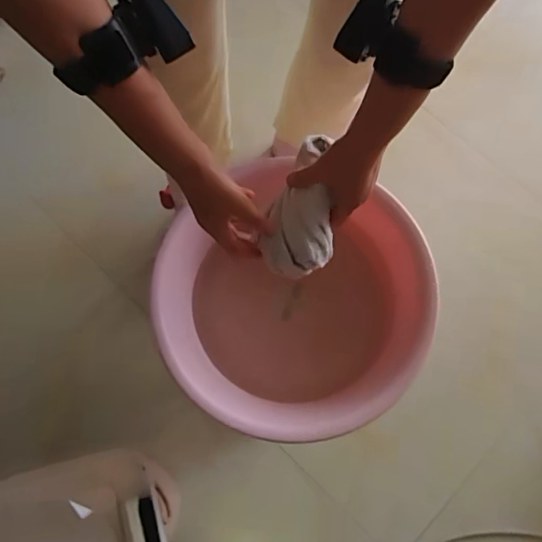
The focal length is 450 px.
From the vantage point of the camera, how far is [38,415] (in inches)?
40.72

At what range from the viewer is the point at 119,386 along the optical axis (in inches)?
37.63

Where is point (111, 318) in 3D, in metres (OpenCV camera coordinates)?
(-0.351, 0.105, 0.995)

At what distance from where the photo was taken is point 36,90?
4.178 ft

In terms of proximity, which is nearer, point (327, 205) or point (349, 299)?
point (327, 205)

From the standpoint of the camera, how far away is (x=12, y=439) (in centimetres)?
101.3

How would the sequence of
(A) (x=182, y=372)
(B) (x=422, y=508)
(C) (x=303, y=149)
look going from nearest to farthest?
(C) (x=303, y=149)
(A) (x=182, y=372)
(B) (x=422, y=508)

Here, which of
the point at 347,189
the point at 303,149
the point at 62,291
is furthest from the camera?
the point at 62,291

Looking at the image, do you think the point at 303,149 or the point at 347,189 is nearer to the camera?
the point at 347,189

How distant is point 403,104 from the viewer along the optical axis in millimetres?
388

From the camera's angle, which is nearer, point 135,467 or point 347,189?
point 347,189

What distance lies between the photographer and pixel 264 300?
2.368ft

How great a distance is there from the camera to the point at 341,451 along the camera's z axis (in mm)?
954

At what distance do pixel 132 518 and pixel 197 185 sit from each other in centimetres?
47.7

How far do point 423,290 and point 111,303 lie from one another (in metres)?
0.694

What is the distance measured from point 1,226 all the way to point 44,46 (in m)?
1.218

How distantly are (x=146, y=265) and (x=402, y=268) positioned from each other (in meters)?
0.622

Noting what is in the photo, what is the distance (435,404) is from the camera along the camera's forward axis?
965 millimetres

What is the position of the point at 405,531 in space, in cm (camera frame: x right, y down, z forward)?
(27.2, 52.8, 88.3)

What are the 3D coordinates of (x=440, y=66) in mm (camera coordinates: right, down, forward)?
(134, -162, 355)

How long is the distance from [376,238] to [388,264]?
0.049 meters

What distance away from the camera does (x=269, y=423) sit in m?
0.579

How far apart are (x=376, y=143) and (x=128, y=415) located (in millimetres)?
788
